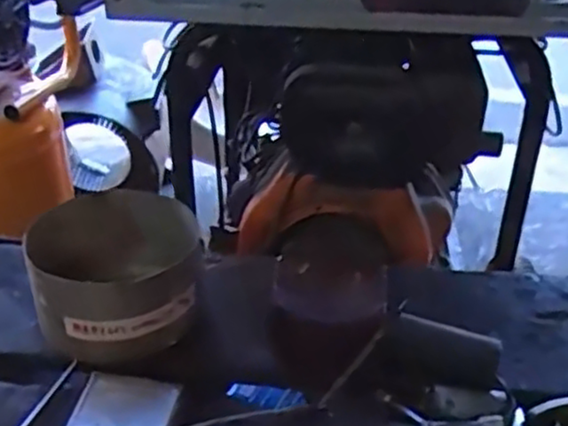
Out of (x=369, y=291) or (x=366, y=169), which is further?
(x=366, y=169)

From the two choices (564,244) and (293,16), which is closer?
(293,16)

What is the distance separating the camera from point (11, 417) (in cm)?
64.8

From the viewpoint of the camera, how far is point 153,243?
2.614ft

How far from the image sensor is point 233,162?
121.5cm

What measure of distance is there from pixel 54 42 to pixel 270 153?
748 mm

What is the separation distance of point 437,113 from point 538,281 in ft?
0.94

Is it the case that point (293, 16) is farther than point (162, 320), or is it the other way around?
point (293, 16)

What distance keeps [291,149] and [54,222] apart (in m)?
0.38

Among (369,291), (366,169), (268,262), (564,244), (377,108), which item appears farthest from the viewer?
(564,244)

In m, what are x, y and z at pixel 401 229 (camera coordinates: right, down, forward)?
(0.177, 0.025, 1.072)

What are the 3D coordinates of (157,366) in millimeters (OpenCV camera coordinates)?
(-126, 153, 702)

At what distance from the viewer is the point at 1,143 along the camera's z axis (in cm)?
106.1

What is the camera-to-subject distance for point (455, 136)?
101.3cm

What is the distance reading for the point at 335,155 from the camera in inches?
38.60

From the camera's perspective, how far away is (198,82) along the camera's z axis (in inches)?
39.44

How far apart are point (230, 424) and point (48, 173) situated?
66.6 cm

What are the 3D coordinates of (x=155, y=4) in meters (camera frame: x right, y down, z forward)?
(-0.150, -0.243, 0.844)

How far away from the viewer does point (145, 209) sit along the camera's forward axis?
771mm

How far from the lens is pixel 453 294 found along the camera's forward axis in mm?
806

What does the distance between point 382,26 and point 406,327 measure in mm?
335

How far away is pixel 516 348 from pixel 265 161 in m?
0.49

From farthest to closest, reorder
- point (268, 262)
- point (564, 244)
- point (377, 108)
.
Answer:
point (564, 244)
point (377, 108)
point (268, 262)
